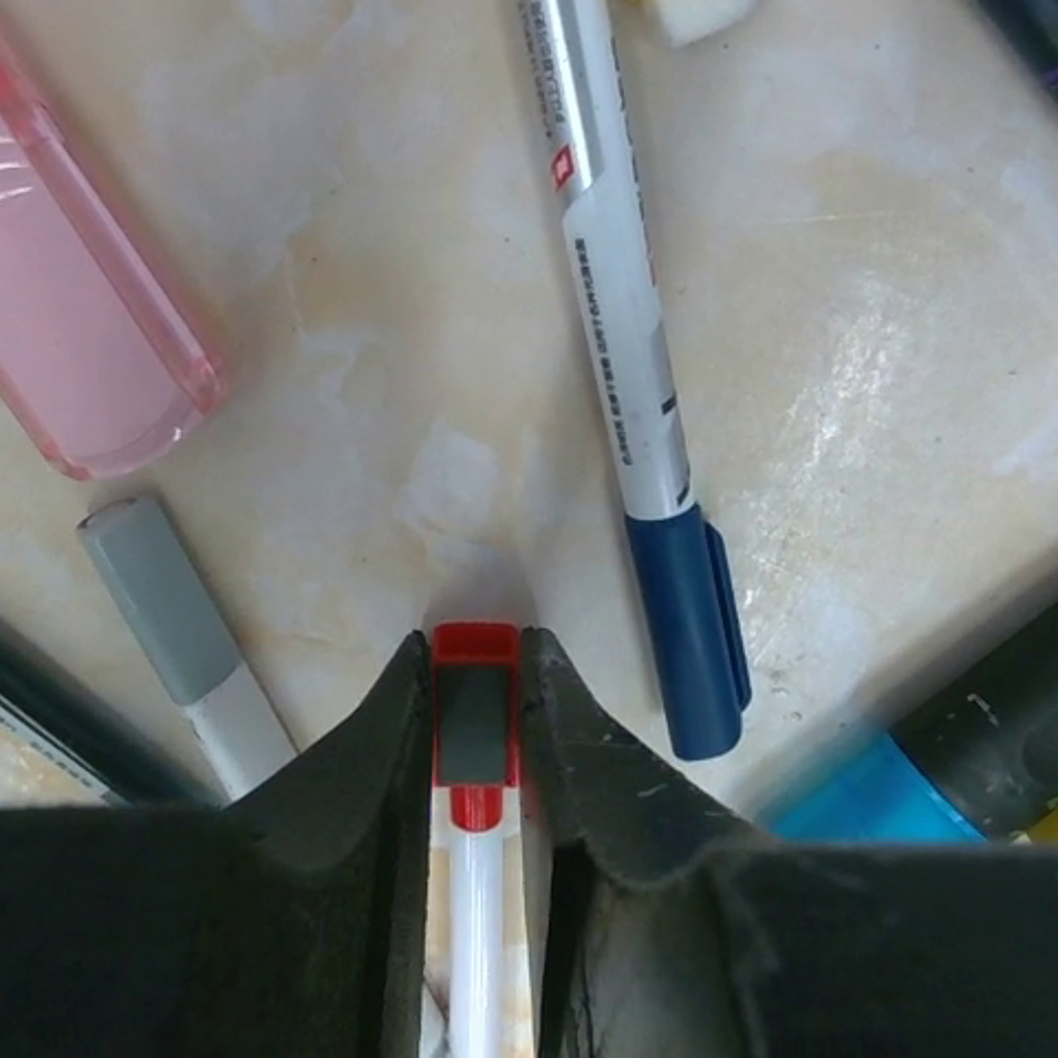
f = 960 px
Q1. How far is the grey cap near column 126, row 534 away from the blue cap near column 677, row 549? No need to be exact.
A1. roughly 3in

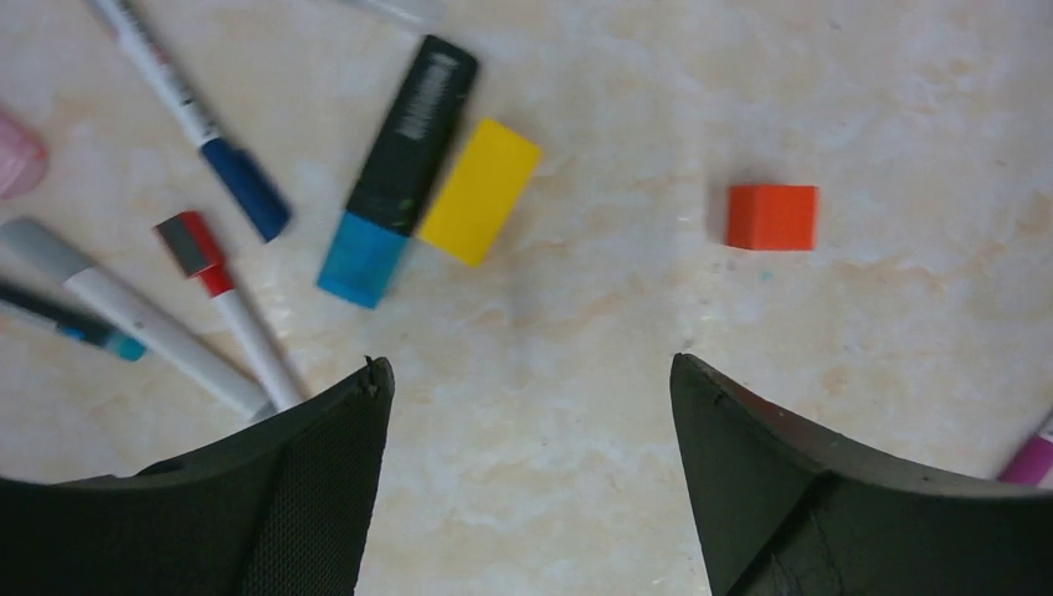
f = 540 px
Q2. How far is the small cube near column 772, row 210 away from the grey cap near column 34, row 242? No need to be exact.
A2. roughly 11in

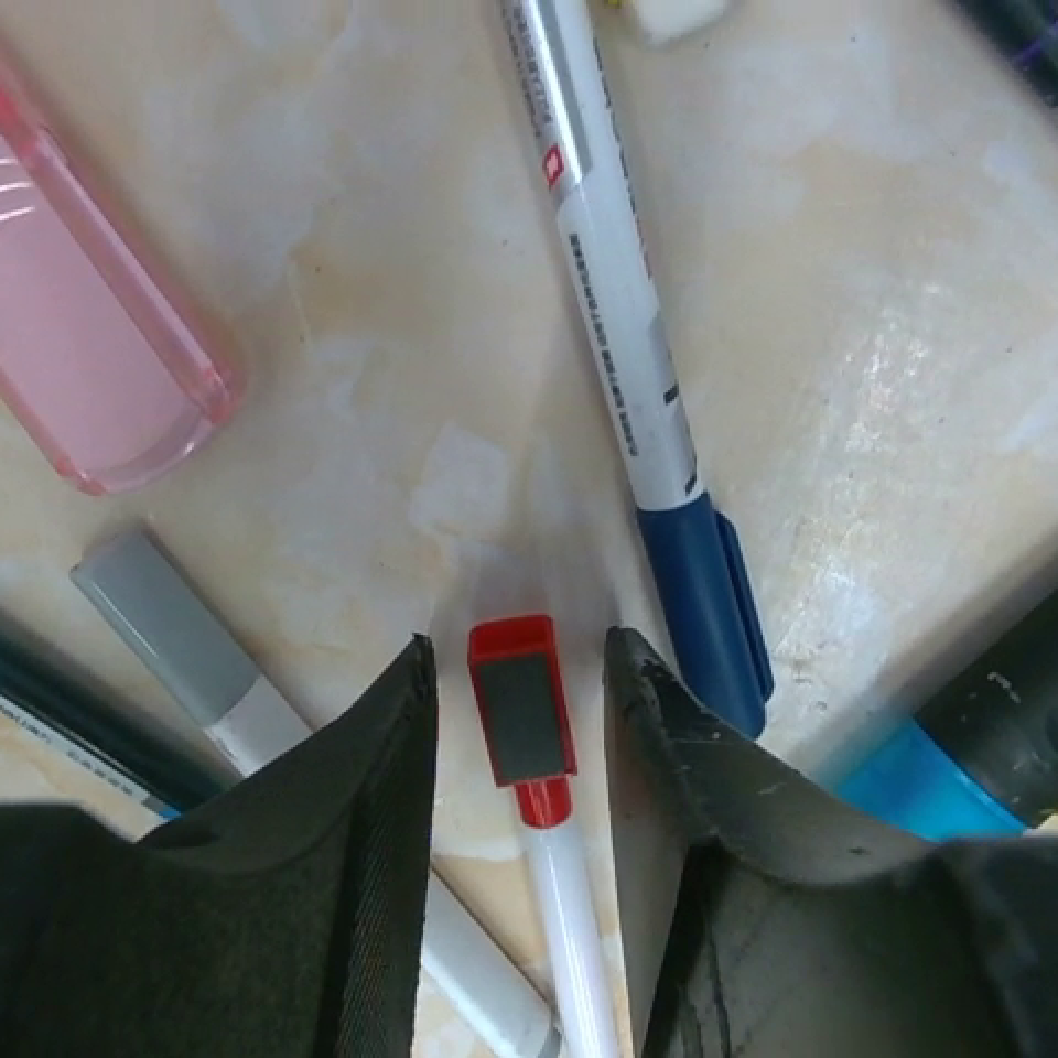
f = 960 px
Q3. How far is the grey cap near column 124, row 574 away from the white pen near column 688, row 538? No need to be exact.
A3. roughly 3in

